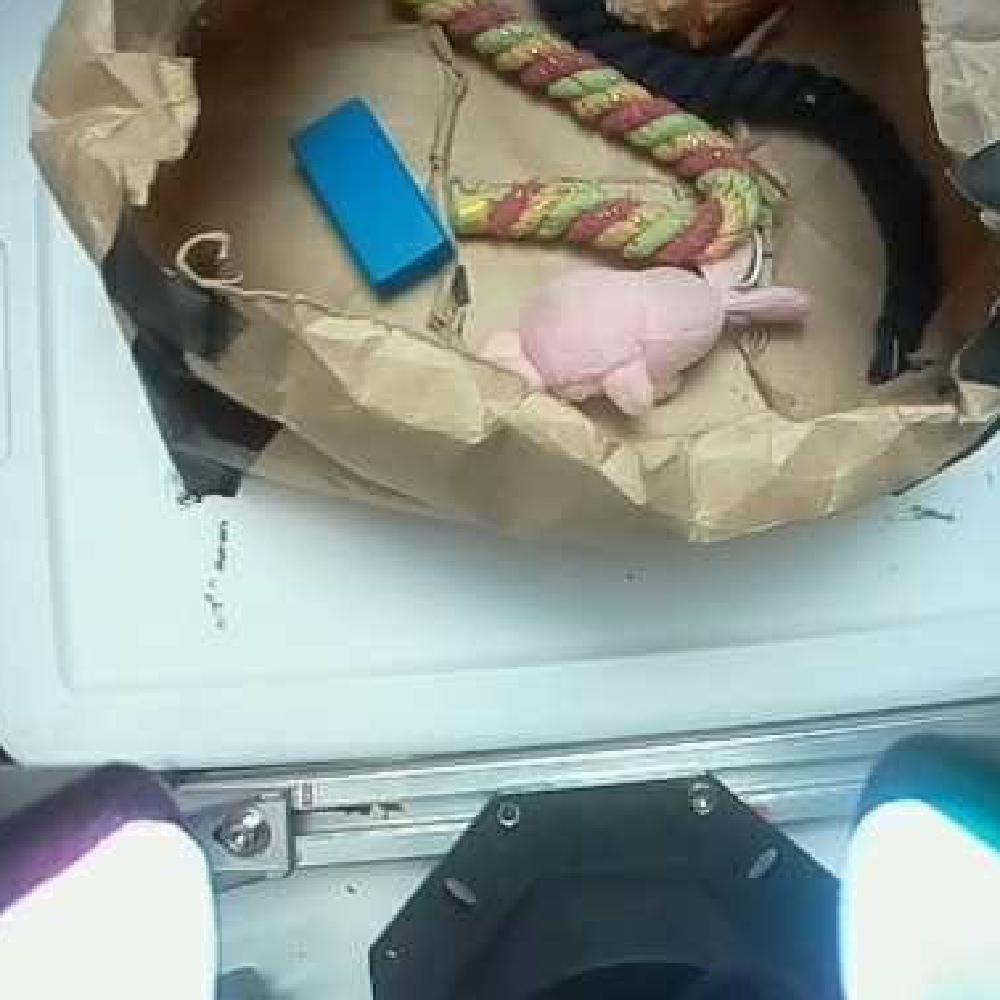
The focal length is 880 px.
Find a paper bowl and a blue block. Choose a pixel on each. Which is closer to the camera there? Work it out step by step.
Paper bowl: at (488, 432), depth ≈ 19.2 cm
Blue block: at (374, 194), depth ≈ 28.8 cm
Depths: 19.2 < 28.8
Closer: paper bowl
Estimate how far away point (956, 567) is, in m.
0.291
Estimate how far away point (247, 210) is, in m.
0.305
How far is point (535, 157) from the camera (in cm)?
30.7
